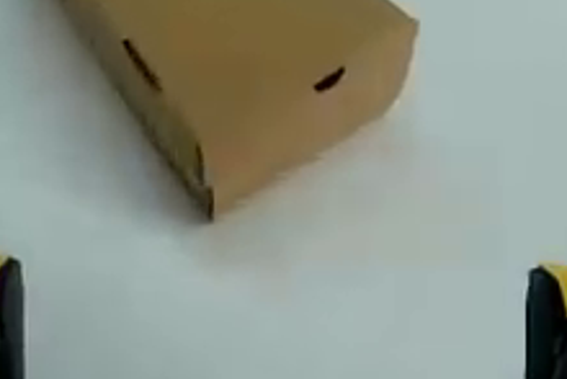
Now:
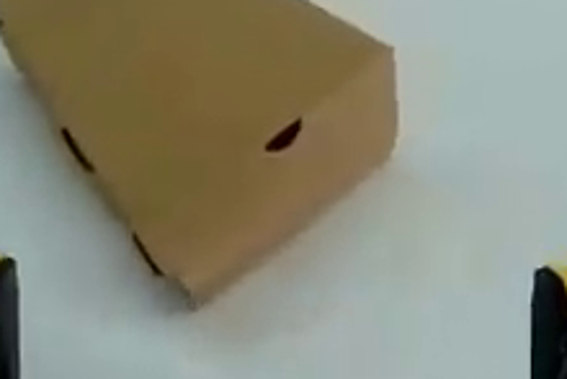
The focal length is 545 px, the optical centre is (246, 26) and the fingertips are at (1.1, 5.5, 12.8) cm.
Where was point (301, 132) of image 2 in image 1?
[341, 79]
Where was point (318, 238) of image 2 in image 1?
[325, 177]
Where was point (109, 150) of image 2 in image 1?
[169, 68]
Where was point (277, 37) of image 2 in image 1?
out of view
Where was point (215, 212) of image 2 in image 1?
[257, 136]
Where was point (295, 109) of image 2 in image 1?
[337, 58]
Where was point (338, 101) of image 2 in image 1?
[360, 59]
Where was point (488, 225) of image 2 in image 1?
[474, 197]
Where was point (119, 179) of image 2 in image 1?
[173, 93]
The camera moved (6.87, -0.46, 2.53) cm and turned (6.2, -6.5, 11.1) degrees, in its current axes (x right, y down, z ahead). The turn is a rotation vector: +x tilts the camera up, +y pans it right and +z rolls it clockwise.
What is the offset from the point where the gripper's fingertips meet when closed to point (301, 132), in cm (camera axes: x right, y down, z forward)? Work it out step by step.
Match in image 1: (341, 79)
Lens distortion: small
Corrected for the turn = (341, 79) rotated by (-6.2, 6.5, -11.1) degrees = (423, 115)
Parallax in x = 423 - 301 = 122 px
Pixels from centre = 423 - 246 = 177 px
Depth = (focal length * move right - pixels from centre * move ahead) / parallax = (545 * 6.87 - 177 * 2.53) / 122 = (3744.15 - 447.81) / 122 = 3296.34 / 122 = 27.0 cm
Right of the camera = (x - centre x) * depth / focal length = (301 - 246) * 27.0 / 545 = 2.7 cm
Down from the camera = (y - centre y) * depth / focal length = (132 - 26) * 27.0 / 545 = 5.3 cm
From the fingertips = (right, down, depth) - fingertips = (2.7, 5.3, 27.0) - (1.1, 5.5, 12.8) = (1.6, -0.2, 14.2) cm
Between the fingers? no
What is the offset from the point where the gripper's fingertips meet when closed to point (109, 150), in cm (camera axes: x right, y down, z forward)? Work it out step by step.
Match in image 1: (169, 68)
Lens distortion: small
Corrected for the turn = (169, 68) rotated by (-6.2, 6.5, -11.1) degrees = (246, 135)
Parallax in x = 246 - 109 = 137 px
Pixels from centre = 246 - 246 = 0 px
Depth = (focal length * move right - pixels from centre * move ahead) / parallax = (545 * 6.87 - 0 * 2.53) / 137 = (3744.15 - 0) / 137 = 3744.15 / 137 = 27.3 cm
Right of the camera: about -7.2 cm
Down from the camera: about 6.5 cm
From the fingertips = (right, down, depth) - fingertips = (-7.2, 6.5, 27.3) - (1.1, 5.5, 12.8) = (-8.3, 1.0, 14.5) cm
Between the fingers? no
